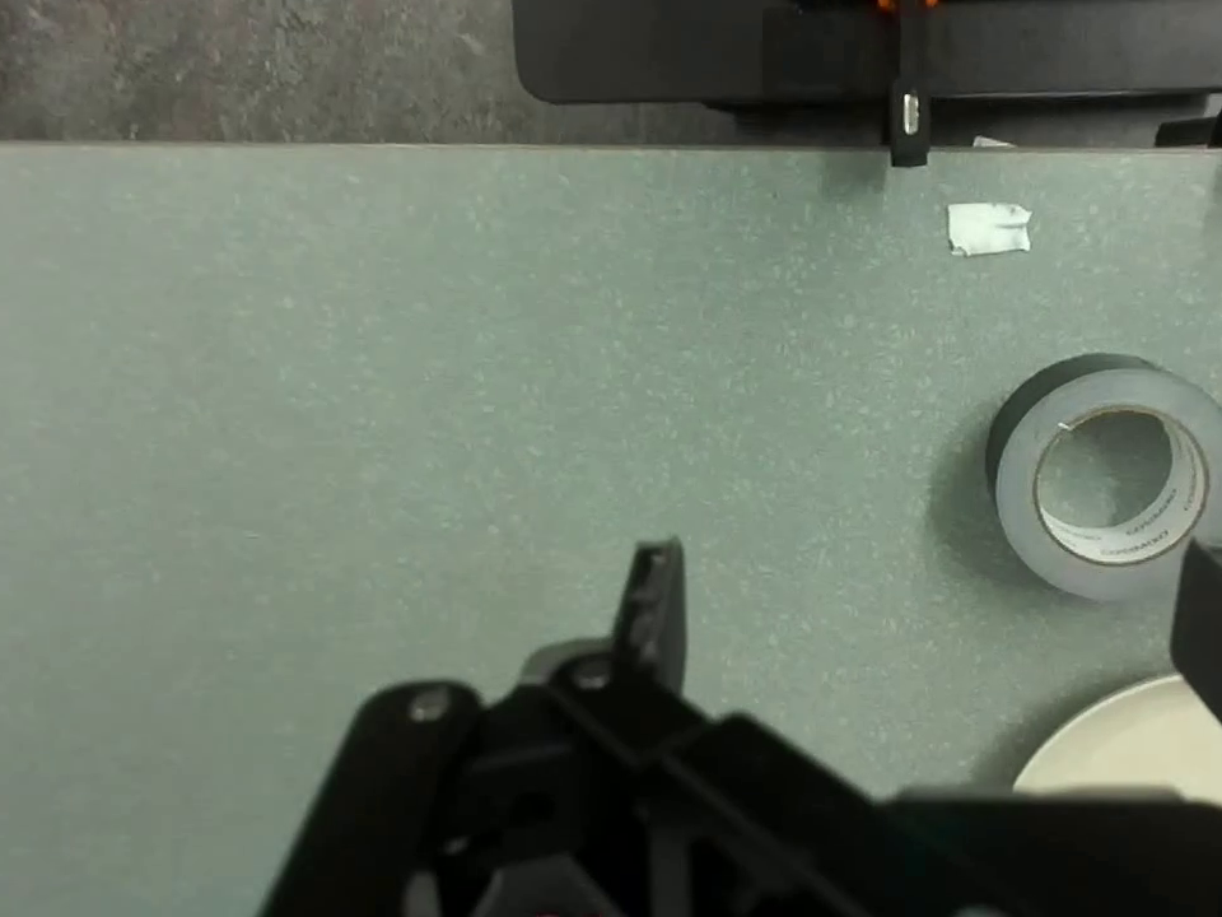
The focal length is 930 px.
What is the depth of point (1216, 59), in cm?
43.9
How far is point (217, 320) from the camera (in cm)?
56.5
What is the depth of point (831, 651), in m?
0.56
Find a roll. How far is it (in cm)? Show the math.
Pixel: (1106, 562)
Edges: (1019, 554), (1204, 393)
Size in the image = √((1204 - 1019)² + (554 - 393)²) = 245 px
True size ≈ 11.8 cm
Distance = focal length · true size / size in the image = 930 · 11.8 / 245 = 44.8 cm
